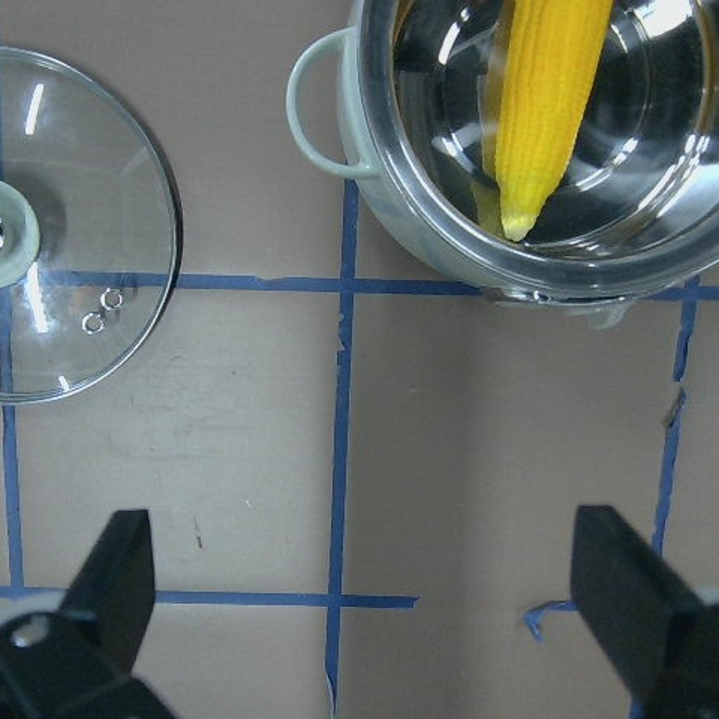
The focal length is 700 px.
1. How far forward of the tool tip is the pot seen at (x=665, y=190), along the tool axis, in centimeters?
Approx. 28.3 cm.
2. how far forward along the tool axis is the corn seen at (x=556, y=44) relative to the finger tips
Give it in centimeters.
Close to 24.5 cm.
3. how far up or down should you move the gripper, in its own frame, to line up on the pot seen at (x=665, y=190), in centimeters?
It's 8.2 cm up in the gripper's frame.
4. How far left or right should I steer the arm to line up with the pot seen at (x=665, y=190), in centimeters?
My estimate is 19.3 cm to the right.
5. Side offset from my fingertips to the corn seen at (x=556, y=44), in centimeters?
About 11.1 cm to the right.
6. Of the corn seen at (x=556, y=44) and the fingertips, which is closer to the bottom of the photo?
The fingertips are nearer the bottom of the photo than the corn seen at (x=556, y=44).
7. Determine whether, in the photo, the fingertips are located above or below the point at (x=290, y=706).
In the photo, the fingertips are above the point at (x=290, y=706).
